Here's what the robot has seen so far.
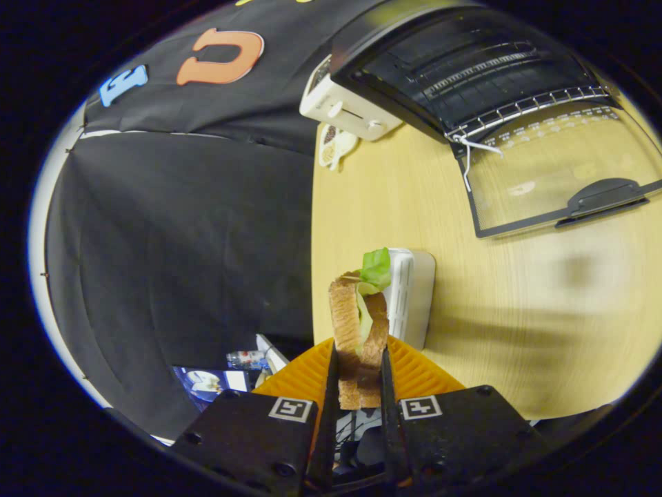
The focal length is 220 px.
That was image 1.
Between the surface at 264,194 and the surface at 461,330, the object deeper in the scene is the surface at 264,194.
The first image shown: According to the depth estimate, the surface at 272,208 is 888 millimetres from the camera.
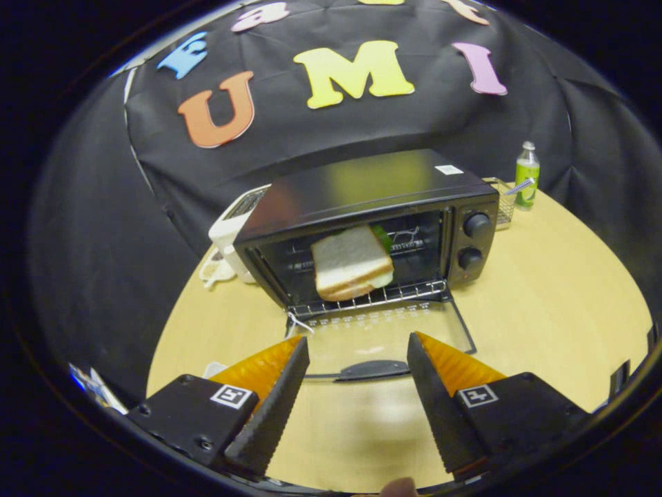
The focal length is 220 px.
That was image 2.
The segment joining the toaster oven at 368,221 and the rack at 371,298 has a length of 141 millimetres.
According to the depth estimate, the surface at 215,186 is 697 millimetres from the camera.
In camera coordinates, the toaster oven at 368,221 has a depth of 227 millimetres.
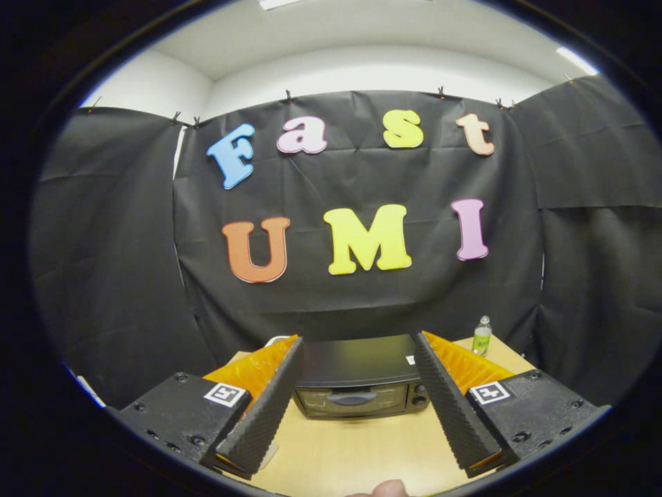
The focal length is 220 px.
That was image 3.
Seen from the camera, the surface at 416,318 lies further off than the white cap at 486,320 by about 318 millimetres.
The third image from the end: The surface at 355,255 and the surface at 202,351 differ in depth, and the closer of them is the surface at 355,255.
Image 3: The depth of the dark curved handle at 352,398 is 378 millimetres.
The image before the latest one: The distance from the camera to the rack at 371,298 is 307 millimetres.
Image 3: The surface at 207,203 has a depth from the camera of 924 millimetres.
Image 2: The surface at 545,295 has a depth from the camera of 214 millimetres.
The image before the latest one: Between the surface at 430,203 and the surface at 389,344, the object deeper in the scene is the surface at 389,344.
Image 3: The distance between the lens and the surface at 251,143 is 922 millimetres.
